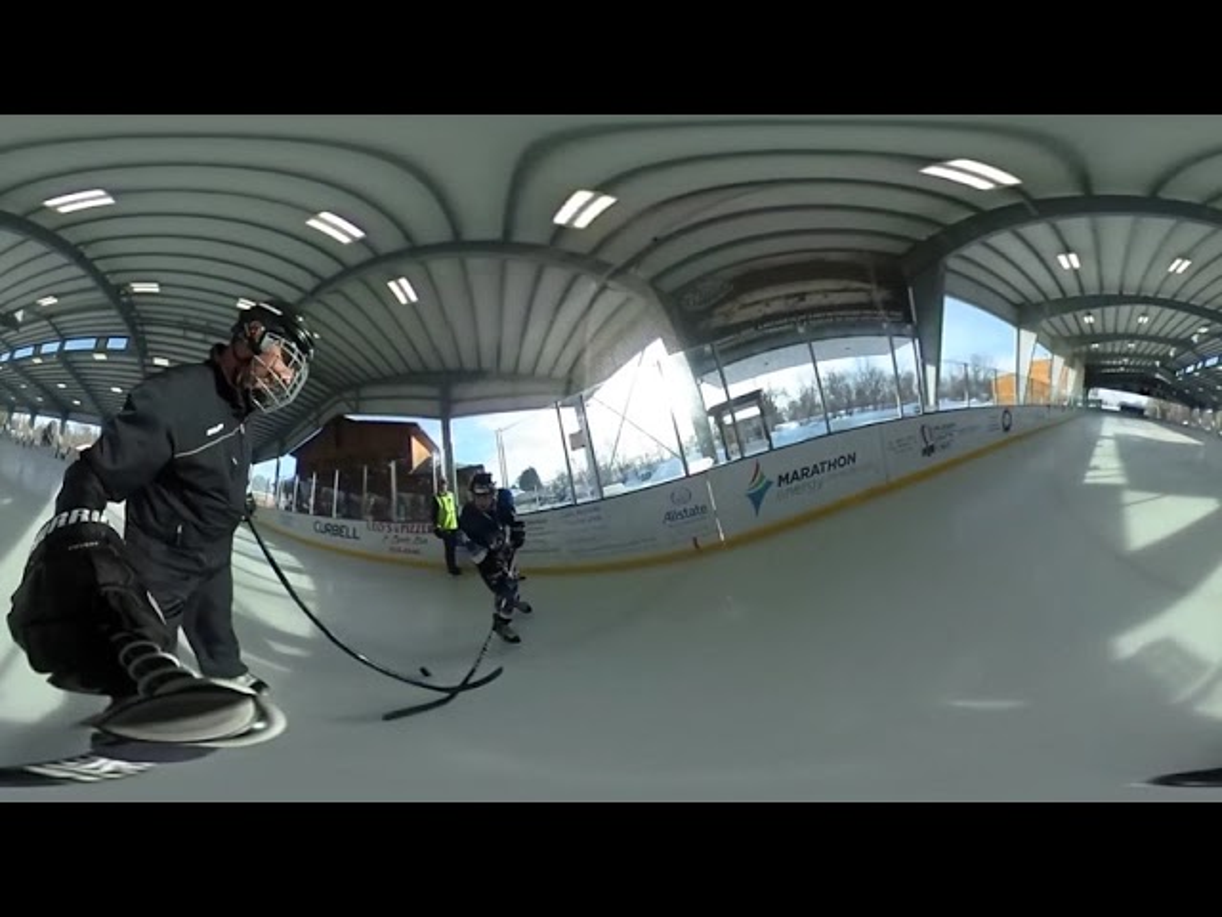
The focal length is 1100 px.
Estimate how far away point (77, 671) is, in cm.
435.9
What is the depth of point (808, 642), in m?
4.583
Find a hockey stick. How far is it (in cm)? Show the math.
Pixel: (363, 658)
Endpoints: (247, 524), (472, 690)
Size in the image = √((472 - 247)² + (690 - 524)²) = 280 px
Physical size ≈ 115.0 cm
Depth = focal length × physical size / size in the image = 1100 × 115.0 / 280 = 451.8 cm
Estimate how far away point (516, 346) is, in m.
4.344
